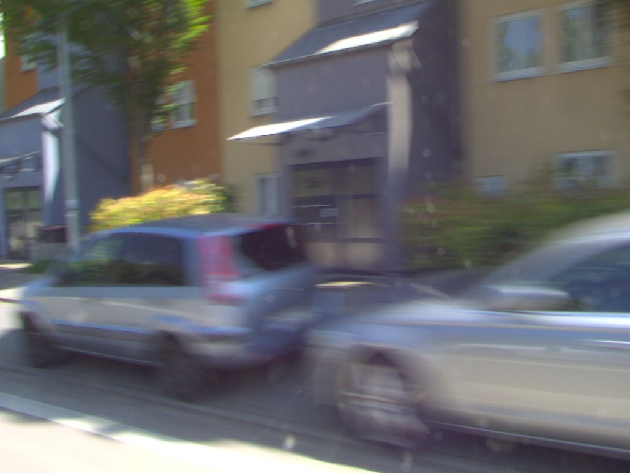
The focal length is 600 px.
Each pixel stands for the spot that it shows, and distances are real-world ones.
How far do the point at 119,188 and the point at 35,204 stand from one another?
7.50ft

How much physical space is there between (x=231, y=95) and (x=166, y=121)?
8.74ft

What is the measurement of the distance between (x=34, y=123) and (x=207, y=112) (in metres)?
4.93

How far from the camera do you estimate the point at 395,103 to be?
10.4 m

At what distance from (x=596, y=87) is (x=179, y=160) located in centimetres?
1172

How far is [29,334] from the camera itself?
23.3ft

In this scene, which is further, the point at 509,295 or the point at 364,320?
the point at 364,320

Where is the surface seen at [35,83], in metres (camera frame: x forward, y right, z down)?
(22.52, -9.87, -5.25)

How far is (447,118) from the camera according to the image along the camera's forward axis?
469 inches

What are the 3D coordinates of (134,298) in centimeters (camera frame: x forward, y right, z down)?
(574, -164, 54)

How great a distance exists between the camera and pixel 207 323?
518 cm

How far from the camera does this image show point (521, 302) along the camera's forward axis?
11.0 ft

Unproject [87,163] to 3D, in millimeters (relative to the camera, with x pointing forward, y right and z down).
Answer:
(18352, -6567, -2045)

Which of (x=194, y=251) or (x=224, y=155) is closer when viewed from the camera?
(x=194, y=251)

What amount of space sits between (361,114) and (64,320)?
5.83 meters

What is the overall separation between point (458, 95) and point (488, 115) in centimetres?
80

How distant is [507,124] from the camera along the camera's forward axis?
1166 centimetres

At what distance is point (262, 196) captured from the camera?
16.2m

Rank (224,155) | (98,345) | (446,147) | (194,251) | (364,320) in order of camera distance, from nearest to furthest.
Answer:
(364,320) < (194,251) < (98,345) < (446,147) < (224,155)

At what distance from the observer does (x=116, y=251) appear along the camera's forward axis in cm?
597

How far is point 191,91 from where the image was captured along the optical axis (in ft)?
57.4

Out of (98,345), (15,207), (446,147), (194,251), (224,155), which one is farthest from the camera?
(15,207)

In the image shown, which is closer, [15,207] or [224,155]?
[224,155]
